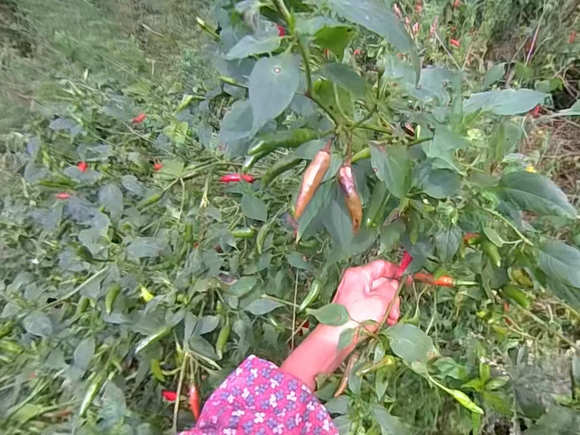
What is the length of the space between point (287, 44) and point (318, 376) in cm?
27.4

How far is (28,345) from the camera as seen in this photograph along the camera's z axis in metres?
0.387

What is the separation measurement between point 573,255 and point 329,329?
20.9cm

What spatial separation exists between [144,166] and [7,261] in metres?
1.088

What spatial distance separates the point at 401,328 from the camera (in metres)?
0.324

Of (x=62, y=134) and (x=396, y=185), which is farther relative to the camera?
(x=62, y=134)

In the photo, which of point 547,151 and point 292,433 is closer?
point 292,433

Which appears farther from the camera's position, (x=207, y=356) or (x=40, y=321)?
(x=207, y=356)

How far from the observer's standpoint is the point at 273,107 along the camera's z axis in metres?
0.135

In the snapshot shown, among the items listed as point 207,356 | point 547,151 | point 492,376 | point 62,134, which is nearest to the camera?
point 492,376

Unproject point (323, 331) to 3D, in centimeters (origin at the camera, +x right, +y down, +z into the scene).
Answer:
(3.2, 10.7, 34.5)

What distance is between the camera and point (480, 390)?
1.122ft

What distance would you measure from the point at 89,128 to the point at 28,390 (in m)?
0.437

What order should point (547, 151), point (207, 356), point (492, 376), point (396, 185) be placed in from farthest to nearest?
point (547, 151) > point (207, 356) > point (492, 376) > point (396, 185)

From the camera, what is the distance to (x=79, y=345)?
36.2 centimetres

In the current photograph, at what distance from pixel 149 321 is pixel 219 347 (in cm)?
8.3

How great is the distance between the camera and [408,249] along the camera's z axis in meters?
0.378

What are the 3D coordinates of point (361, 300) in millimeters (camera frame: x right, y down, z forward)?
(72, 82, 360)

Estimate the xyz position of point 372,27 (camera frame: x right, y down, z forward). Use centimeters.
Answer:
(3.0, -6.9, 13.2)

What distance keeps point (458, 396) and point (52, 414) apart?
56.1 cm

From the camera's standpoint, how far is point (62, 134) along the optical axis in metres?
0.694

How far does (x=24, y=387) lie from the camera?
573 millimetres

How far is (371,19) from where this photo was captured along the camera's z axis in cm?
13.3
